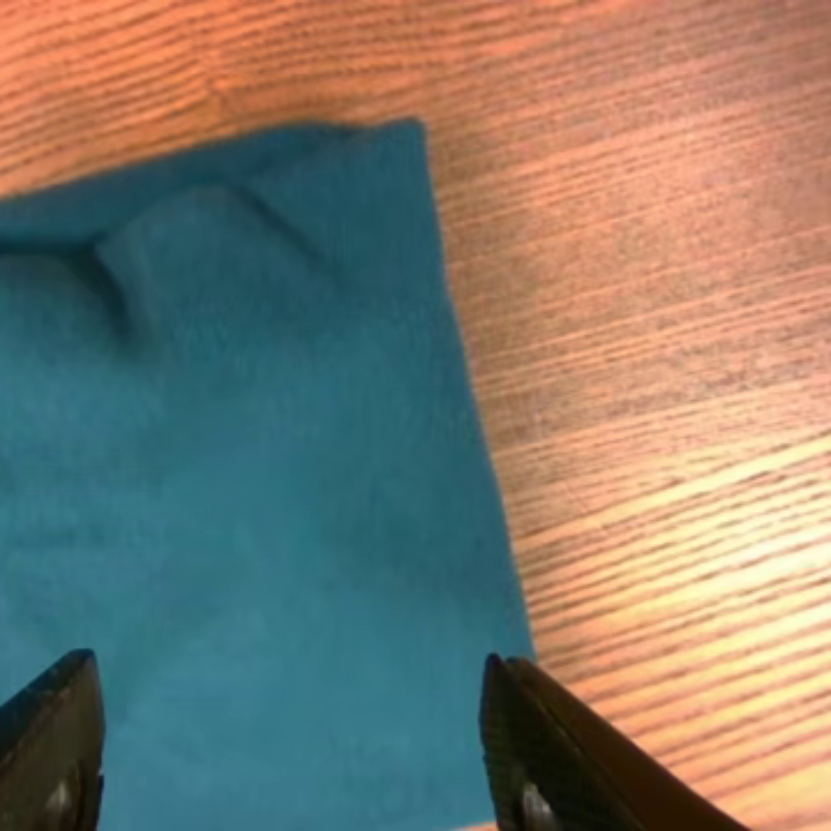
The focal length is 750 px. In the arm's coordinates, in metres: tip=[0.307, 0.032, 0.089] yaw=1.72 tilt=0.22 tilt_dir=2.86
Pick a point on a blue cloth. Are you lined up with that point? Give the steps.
Blue cloth: pixel (5, 437)
Where the gripper would land: (275, 464)
Offset right in the image ≈ -0.065 m
Offset up in the image ≈ 0.009 m
Image right, in the arm's axes = (cos(yaw), sin(yaw)) = (cos(1.72), sin(1.72)) = (-0.149, 0.989)
Image up, in the arm's axes = (-sin(yaw), cos(yaw)) = (-0.989, -0.149)
Move = offset right × image right + offset up × image up = -0.065 × (-0.149, 0.989) + 0.009 × (-0.989, -0.149) = (0.001, -0.066) m
Goal = tip + move = (0.307, 0.032) + (0.001, -0.066) = (0.308, -0.034) m
Length of the move = √(0.001² + (-0.066)²) = 0.066 m
Lined up (within 0.02 m)? 0.066 ≥ 0.02, so no
